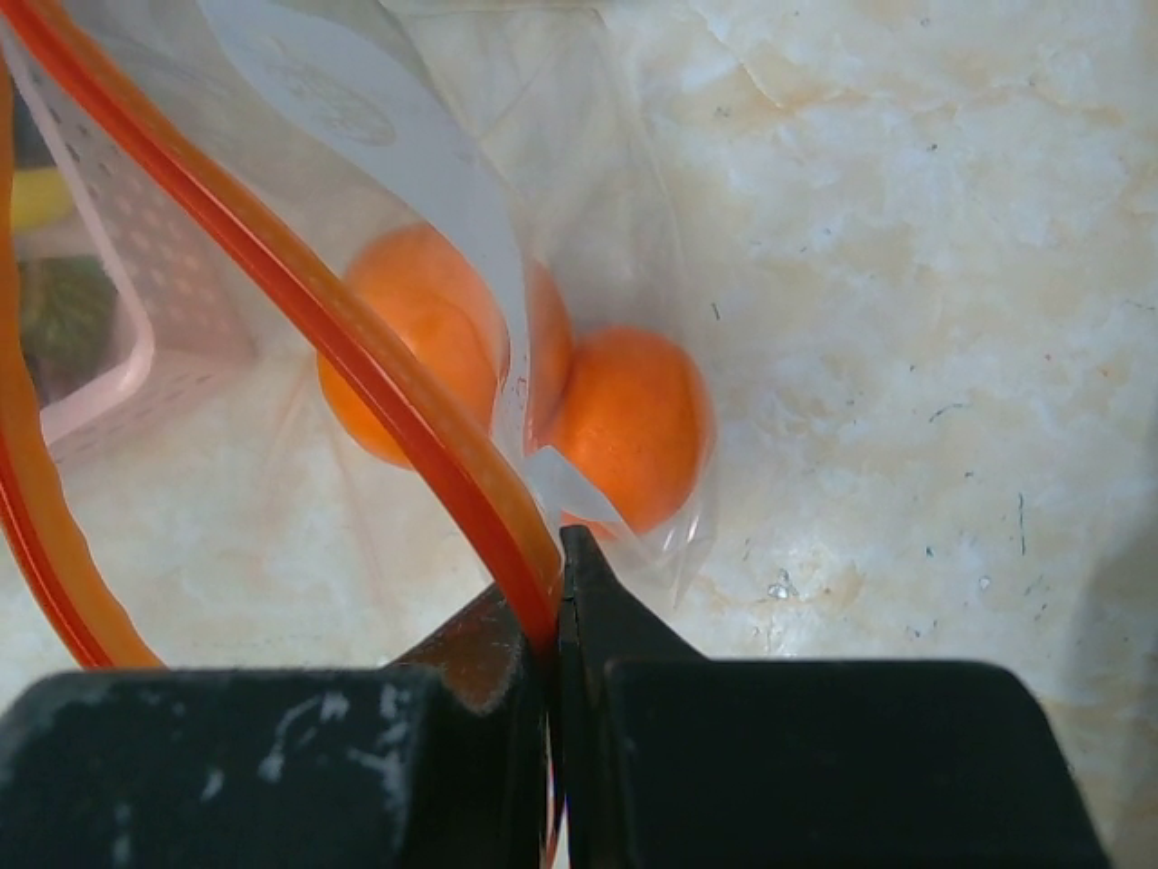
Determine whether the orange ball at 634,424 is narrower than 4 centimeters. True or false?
False.
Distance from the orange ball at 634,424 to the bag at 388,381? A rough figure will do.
16 centimeters.
